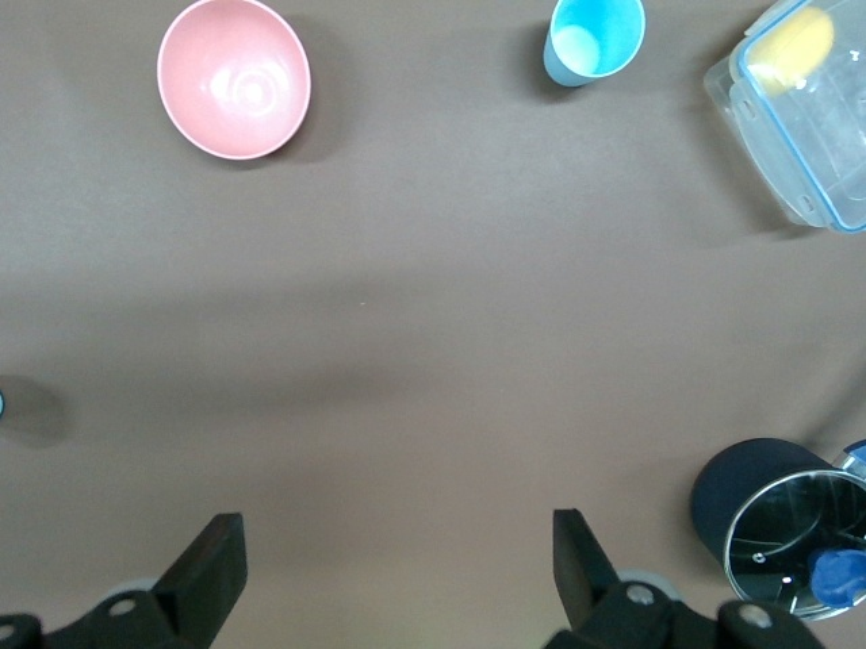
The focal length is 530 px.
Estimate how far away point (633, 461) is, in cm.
59.1
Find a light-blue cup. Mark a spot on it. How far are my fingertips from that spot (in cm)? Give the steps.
Where the fingertips would meet: at (401, 517), depth ≈ 16.4 cm
Light-blue cup: at (593, 34), depth ≈ 49.2 cm
Ahead = object depth − fingertip depth = 49.2 − 16.4 = 32.8 cm
Right of the fingertips ≈ 16.0 cm
Down from the fingertips ≈ -33.7 cm
Total distance = √(ahead² + right² + down²) = √(32.8² + 16.0² + (-33.7)²) = 49.7 cm
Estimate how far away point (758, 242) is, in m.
0.537
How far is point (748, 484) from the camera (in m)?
0.527
